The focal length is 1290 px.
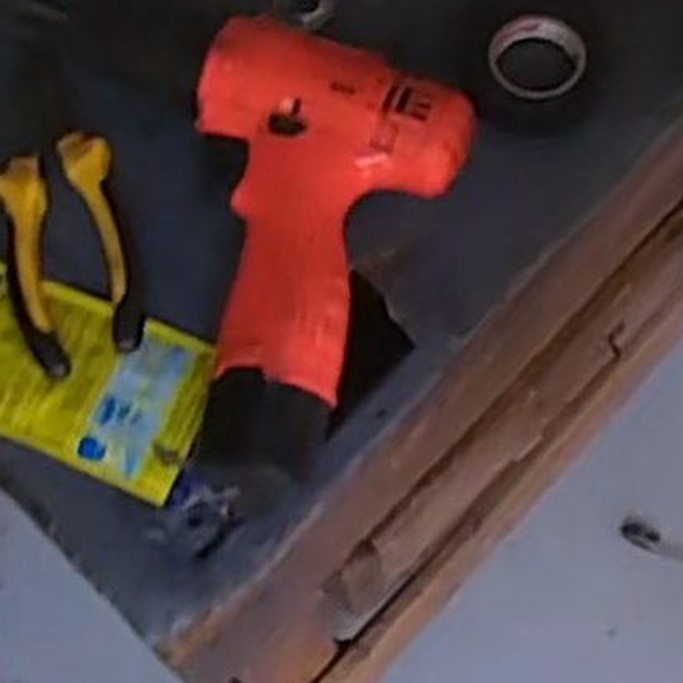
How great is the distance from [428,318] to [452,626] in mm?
657

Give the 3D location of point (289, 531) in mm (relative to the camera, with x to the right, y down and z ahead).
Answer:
(-22, 78, 532)

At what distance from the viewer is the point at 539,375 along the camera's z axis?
686 mm

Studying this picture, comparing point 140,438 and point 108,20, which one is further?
point 108,20

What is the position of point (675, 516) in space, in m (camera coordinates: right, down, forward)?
(0.303, 0.158, 1.179)

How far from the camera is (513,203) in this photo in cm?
57.3

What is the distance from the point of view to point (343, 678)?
0.937 metres

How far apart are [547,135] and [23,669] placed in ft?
2.624

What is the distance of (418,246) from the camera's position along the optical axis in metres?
0.565

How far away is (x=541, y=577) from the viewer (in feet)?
3.838

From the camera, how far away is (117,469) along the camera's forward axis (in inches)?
20.84

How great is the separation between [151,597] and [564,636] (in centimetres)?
71.3

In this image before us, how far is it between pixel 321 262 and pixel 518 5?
17.8cm

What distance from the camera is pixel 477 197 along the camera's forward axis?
1.868ft

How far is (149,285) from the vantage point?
1.868ft

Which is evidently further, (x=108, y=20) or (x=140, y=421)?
(x=108, y=20)

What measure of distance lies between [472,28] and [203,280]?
18.3cm

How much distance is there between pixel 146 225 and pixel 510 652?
0.702 m

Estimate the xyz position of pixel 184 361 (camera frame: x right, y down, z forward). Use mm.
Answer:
(-67, 8, 549)

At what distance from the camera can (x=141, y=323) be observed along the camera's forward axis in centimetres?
55.1
